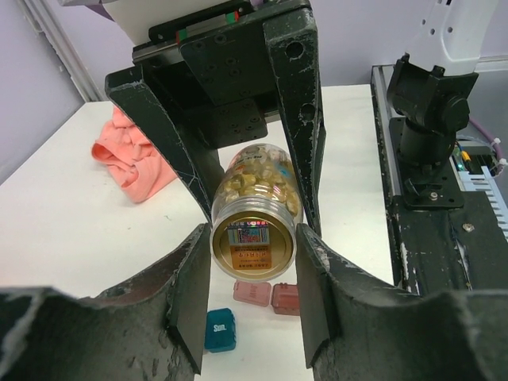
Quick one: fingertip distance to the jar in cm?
1.8 cm

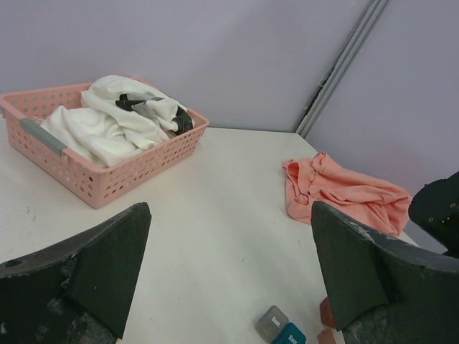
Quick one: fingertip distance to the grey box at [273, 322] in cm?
27.0 cm

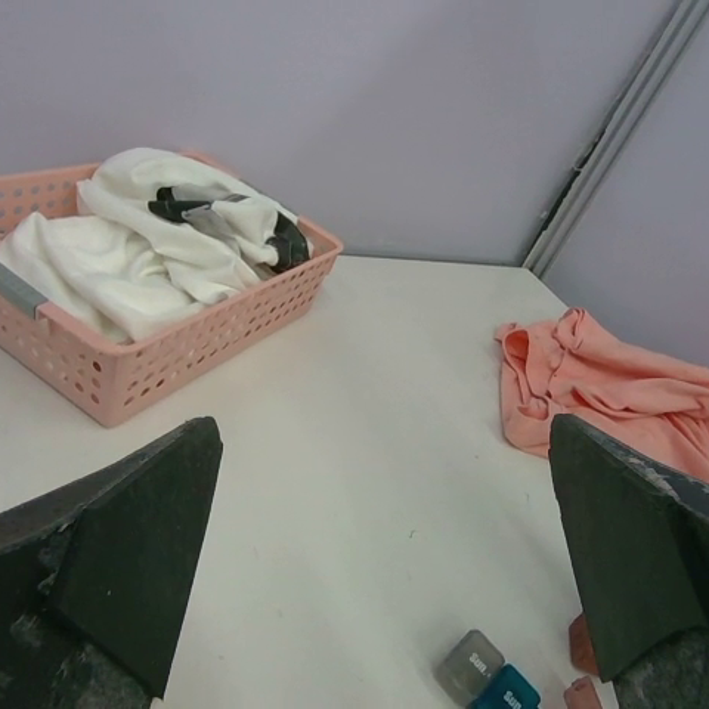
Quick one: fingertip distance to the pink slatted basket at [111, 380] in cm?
28.7 cm

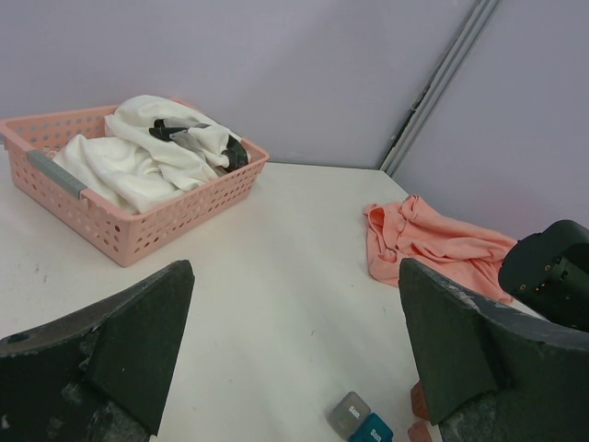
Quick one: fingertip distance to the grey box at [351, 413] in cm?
26.8 cm

